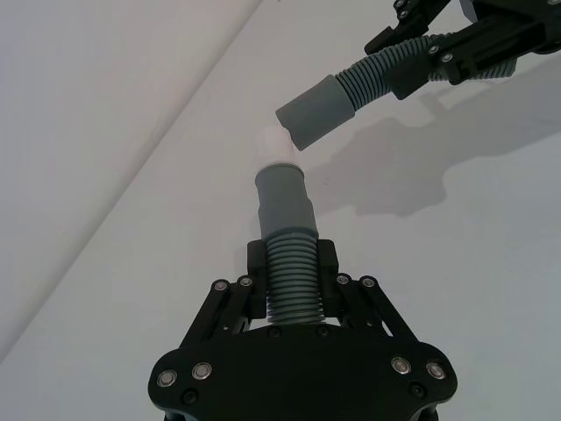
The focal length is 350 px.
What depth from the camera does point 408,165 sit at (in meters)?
0.25

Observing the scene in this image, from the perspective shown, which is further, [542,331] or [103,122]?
[103,122]

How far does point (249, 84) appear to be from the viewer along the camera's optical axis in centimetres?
36.3

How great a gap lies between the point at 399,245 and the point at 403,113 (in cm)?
12.4

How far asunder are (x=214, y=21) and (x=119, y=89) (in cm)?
17.7

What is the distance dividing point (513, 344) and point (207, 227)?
208 mm

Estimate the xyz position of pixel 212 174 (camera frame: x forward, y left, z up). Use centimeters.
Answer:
(30.2, 5.9, 3.3)

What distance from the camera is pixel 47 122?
0.29 metres

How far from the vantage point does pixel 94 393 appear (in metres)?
0.22

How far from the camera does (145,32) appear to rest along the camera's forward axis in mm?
362

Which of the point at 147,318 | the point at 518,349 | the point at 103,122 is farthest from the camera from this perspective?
the point at 103,122

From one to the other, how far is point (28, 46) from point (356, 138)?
27.2 centimetres

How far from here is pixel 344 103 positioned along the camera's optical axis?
0.17 meters

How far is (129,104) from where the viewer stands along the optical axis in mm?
360

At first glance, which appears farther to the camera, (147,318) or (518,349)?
(147,318)

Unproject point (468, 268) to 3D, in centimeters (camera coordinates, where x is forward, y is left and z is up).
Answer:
(19.9, -11.0, -3.3)

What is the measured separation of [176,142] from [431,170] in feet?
0.77

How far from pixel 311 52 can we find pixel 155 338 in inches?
12.46

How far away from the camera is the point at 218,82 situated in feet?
1.26

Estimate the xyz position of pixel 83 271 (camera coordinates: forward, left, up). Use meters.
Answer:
(0.276, 0.158, -0.048)

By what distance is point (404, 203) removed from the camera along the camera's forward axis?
0.23 meters

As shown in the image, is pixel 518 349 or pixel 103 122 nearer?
pixel 518 349

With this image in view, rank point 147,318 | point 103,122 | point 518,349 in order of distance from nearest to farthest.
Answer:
point 518,349
point 147,318
point 103,122
